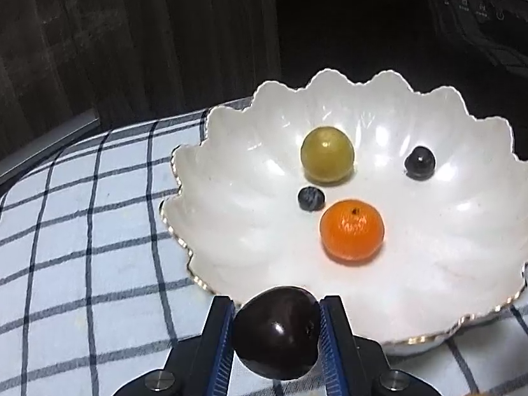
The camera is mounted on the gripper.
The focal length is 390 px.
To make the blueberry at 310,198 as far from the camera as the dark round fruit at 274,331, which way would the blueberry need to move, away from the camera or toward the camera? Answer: Toward the camera
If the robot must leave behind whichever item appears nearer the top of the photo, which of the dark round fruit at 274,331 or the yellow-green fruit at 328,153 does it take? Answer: The dark round fruit
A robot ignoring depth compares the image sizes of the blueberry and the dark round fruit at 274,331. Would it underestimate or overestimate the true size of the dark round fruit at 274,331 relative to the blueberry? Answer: Overestimate
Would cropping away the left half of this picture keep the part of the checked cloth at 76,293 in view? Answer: No
